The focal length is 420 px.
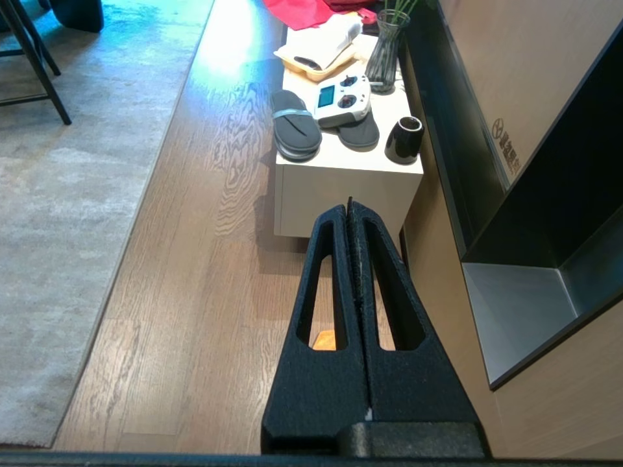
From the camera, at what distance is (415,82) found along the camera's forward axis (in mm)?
1265

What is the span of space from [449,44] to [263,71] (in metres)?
1.113

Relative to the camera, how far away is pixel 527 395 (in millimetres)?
718

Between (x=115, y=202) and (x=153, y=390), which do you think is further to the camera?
(x=115, y=202)

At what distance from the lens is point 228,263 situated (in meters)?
1.312

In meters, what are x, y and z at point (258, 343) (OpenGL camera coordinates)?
(-0.150, -0.305, -1.158)

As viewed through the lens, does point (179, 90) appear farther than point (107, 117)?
Yes

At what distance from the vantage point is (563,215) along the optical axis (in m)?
0.830

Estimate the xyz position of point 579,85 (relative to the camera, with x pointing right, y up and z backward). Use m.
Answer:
(0.399, 0.221, -0.610)

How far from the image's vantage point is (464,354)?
0.891 meters

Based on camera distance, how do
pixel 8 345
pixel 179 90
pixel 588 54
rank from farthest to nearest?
1. pixel 179 90
2. pixel 8 345
3. pixel 588 54

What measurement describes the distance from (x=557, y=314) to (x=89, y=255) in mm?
1284

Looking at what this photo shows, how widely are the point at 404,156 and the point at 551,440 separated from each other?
27.27 inches

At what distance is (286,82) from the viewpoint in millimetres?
1250

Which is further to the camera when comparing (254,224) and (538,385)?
(254,224)

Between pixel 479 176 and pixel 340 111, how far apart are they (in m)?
0.389

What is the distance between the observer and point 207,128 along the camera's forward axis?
1.696 m

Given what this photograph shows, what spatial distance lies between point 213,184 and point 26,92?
3.155 feet

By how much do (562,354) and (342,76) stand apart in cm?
96.4

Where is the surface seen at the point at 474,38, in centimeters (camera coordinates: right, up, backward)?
(37.0, 44.5, -93.6)

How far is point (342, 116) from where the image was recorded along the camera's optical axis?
109.0 cm

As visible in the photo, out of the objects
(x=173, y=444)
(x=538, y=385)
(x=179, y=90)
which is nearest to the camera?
(x=538, y=385)

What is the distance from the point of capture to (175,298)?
1223 mm
